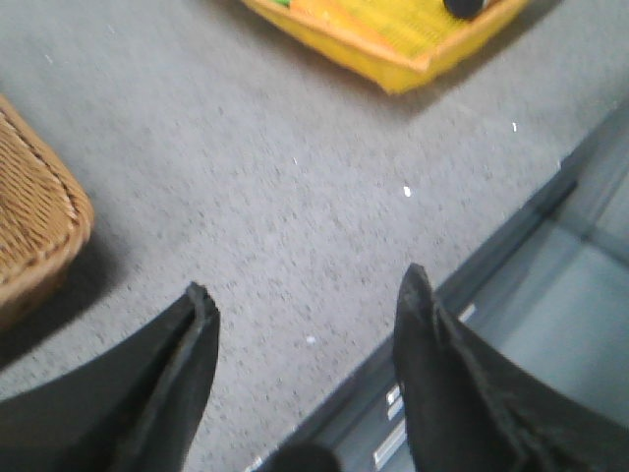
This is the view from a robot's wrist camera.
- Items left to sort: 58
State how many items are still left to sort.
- There are 58 items left to sort.
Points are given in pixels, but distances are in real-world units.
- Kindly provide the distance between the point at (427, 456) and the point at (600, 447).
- 44 millimetres
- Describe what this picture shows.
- Two dark gripper fingers reach over a speckled grey surface with part of a brown woven basket at the left and a yellow container holding a few items at the top.
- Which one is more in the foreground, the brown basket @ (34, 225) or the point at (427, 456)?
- the point at (427, 456)
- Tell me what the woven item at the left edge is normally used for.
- Holding or carrying things
